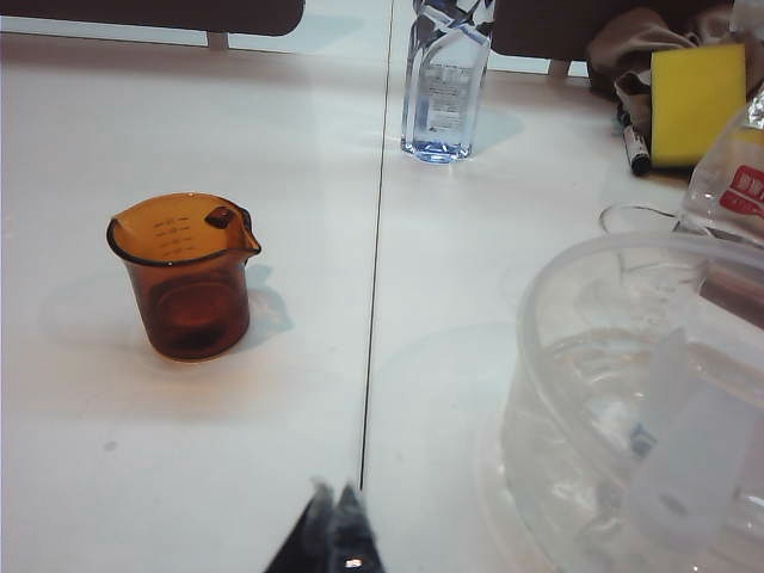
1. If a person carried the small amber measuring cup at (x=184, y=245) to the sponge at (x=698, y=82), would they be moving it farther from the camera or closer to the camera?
farther
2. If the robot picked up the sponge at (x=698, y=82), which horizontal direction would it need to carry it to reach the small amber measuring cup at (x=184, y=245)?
left
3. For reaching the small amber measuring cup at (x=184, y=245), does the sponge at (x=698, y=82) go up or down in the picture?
down
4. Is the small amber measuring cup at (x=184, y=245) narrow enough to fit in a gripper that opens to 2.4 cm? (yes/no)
No
